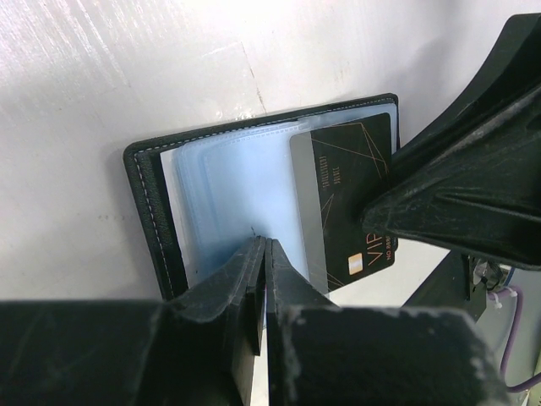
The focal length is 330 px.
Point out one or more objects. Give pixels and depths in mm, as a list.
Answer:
- blue pocket (228, 186): 136 mm

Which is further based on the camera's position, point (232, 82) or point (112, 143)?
point (232, 82)

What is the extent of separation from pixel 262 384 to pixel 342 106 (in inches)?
5.40

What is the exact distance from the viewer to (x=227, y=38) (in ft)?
0.420

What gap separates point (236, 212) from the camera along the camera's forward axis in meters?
0.140

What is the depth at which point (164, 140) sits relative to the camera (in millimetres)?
118

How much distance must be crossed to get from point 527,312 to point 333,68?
1.781 feet

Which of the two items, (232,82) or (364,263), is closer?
(232,82)

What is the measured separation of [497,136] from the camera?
13.6 cm

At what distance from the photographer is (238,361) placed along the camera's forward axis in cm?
6.7

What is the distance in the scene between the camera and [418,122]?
21.9 cm

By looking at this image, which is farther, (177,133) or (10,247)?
(177,133)

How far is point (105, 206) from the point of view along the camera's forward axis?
11.4 cm

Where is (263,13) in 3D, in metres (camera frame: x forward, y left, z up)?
(0.135, 0.004, 0.079)

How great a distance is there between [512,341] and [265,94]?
51.4 cm

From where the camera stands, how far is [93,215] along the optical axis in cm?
11.3

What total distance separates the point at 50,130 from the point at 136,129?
0.084ft

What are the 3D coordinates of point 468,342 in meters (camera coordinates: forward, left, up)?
(0.032, -0.019, -0.013)
